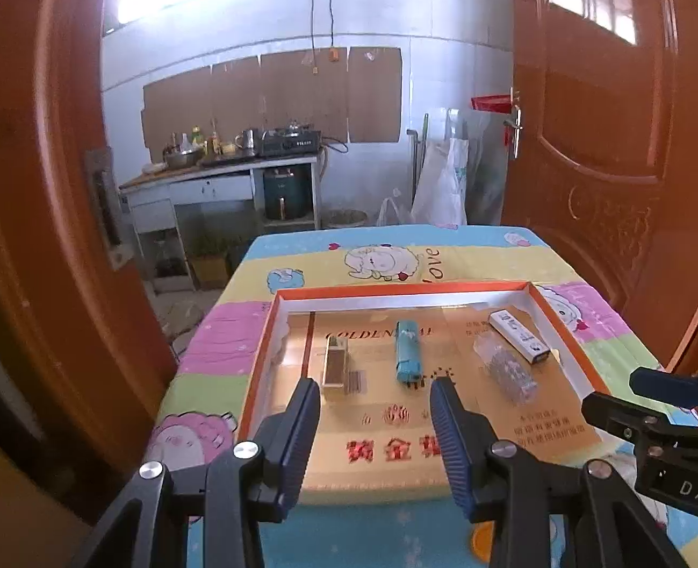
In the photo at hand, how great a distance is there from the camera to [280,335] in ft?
1.112

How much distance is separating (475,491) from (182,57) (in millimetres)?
2519

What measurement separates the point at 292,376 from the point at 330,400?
47 mm

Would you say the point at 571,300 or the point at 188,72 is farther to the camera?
the point at 188,72

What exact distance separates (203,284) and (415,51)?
2.000m

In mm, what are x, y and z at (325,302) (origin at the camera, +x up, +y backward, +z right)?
(-20, -367, -26)

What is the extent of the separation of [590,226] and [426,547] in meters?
0.796

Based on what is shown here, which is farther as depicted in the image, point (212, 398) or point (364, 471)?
point (212, 398)

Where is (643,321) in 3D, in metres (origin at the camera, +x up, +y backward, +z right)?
(-0.069, -0.478, 0.610)

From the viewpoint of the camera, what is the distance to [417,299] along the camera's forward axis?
367mm

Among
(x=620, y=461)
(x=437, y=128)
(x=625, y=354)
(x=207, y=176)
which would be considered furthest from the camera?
(x=437, y=128)

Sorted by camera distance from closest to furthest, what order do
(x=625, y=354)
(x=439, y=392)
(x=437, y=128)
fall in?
(x=439, y=392) < (x=625, y=354) < (x=437, y=128)

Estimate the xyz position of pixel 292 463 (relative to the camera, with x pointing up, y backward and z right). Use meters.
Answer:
(-0.047, -0.077, -0.016)

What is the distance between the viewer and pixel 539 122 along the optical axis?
0.786 metres

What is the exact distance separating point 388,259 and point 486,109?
1.451 meters

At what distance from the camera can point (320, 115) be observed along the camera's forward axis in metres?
1.917

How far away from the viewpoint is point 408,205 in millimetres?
2150

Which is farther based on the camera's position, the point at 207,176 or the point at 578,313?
the point at 207,176

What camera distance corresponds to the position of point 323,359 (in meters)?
0.306

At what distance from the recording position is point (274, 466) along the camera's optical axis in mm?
72

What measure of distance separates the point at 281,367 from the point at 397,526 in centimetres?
17.9

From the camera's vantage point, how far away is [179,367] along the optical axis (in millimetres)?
301

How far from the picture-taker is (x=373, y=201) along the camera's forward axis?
2.164 m
